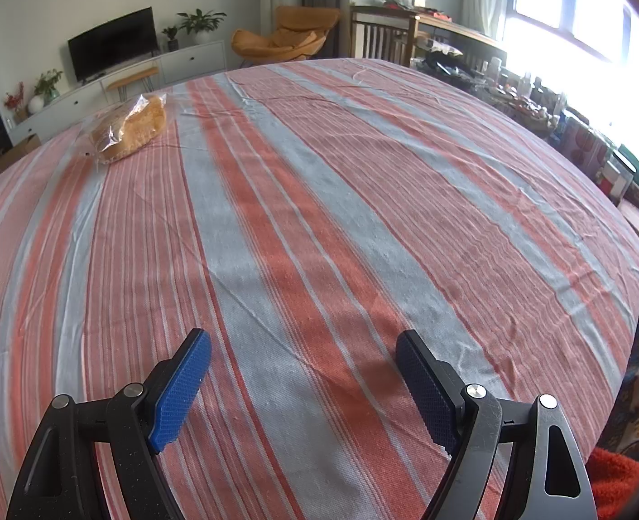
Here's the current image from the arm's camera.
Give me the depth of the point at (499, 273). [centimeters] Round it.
About 15 centimeters
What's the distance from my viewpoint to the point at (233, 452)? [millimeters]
About 88 millimeters
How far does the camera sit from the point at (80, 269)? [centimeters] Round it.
About 14 centimeters
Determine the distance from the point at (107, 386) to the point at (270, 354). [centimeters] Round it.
About 9 centimeters
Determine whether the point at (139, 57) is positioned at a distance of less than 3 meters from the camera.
Yep
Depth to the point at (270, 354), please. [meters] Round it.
About 0.12 meters
